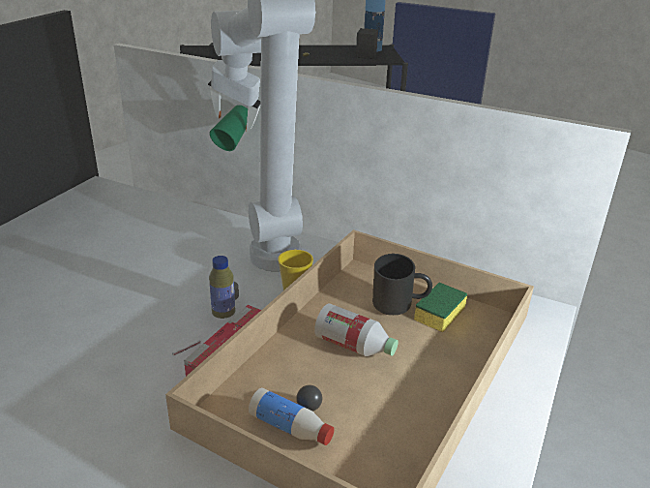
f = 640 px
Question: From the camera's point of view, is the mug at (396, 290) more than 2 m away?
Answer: No

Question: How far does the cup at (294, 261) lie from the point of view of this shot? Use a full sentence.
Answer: The cup at (294, 261) sits 1.34 m from the camera.

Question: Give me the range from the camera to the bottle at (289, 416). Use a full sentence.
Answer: In camera coordinates, the bottle at (289, 416) has a depth of 0.98 m.

